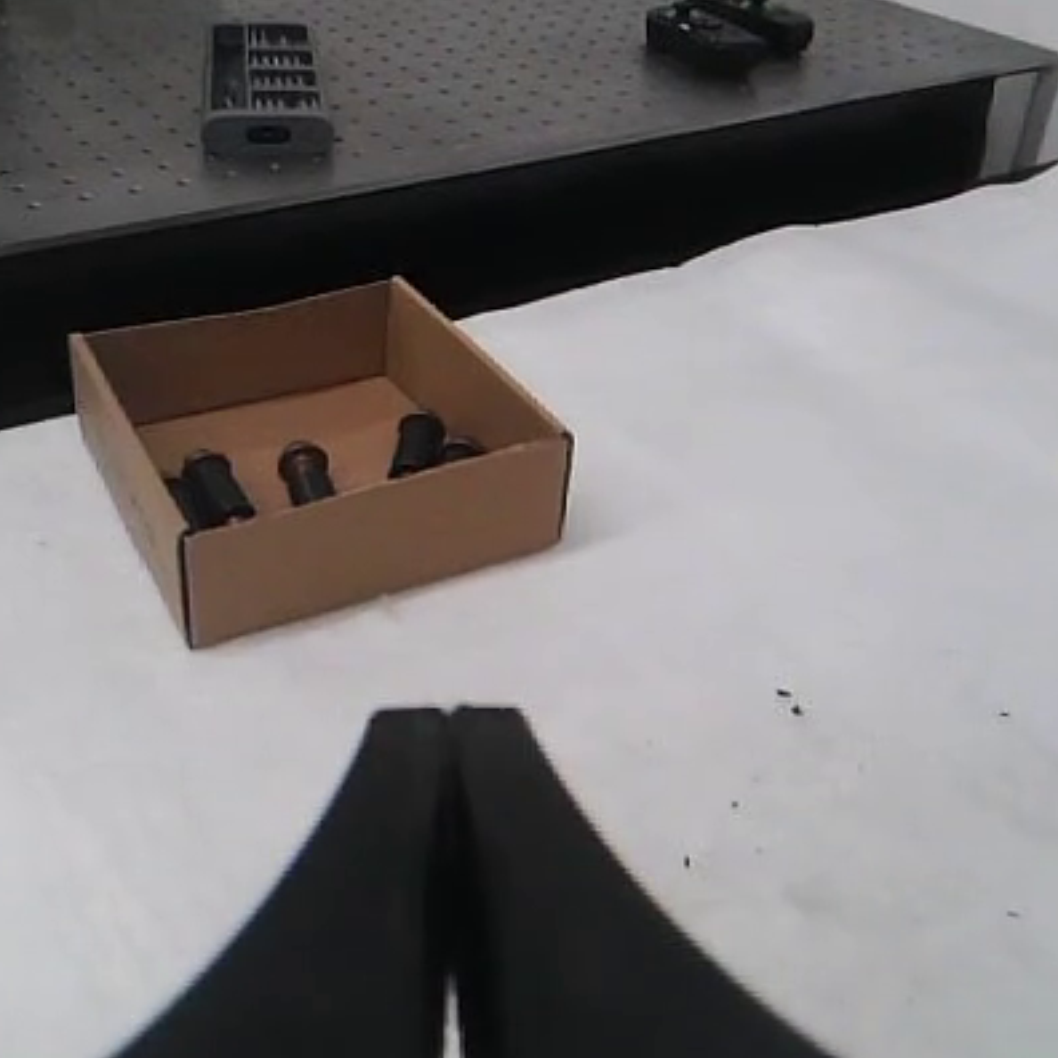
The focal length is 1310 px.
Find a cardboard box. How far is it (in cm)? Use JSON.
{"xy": [327, 370], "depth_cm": 59.3}
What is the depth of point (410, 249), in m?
0.704
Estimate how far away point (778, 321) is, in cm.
67.4
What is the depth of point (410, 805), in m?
0.095
